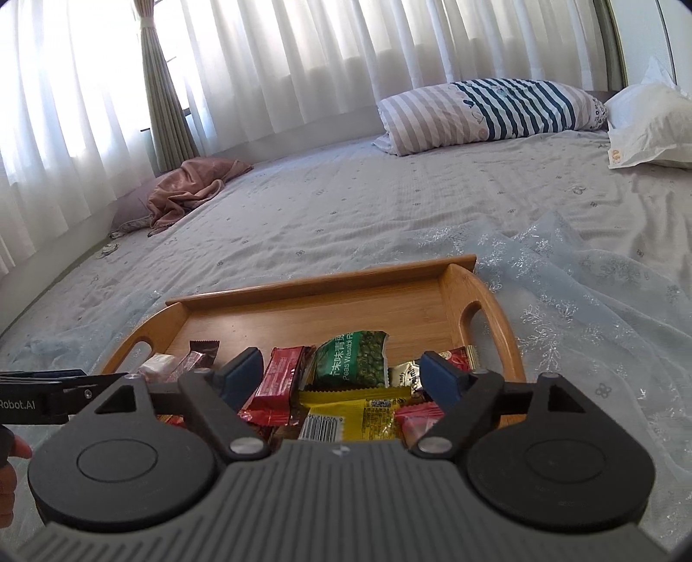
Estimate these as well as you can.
Question: Where along the depth axis is the striped pillow at (x=492, y=111), counting from the camera? Use cm.
Answer: Its depth is about 89.2 cm.

Question: farther from camera: the point at (x=550, y=121) than the yellow packet at (x=354, y=416)? Return a boolean.
Answer: true

Question: What is the true 3D distance from the yellow packet at (x=354, y=416) to the point at (x=449, y=309)? Use cm.
Answer: They're about 13.3 cm apart.

Question: Next: the point at (x=449, y=309) or the point at (x=536, y=489), which is closer to the camera?
Answer: That would be the point at (x=536, y=489).

